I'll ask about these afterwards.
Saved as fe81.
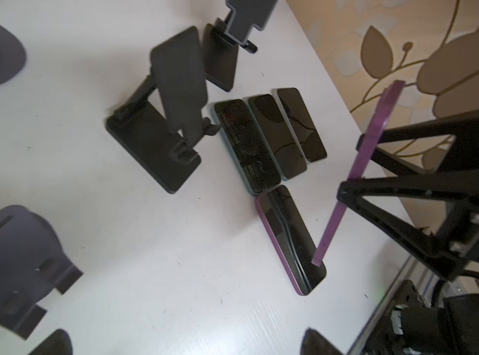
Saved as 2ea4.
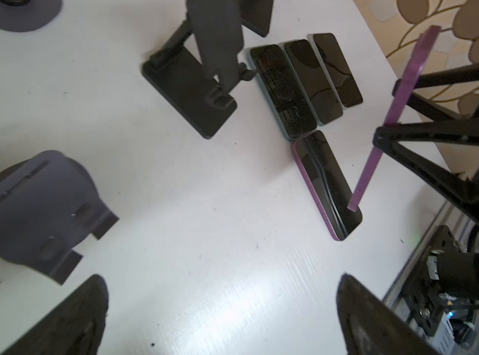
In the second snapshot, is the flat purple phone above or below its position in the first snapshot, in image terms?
Above.
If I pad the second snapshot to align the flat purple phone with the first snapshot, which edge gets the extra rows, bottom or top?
Top.
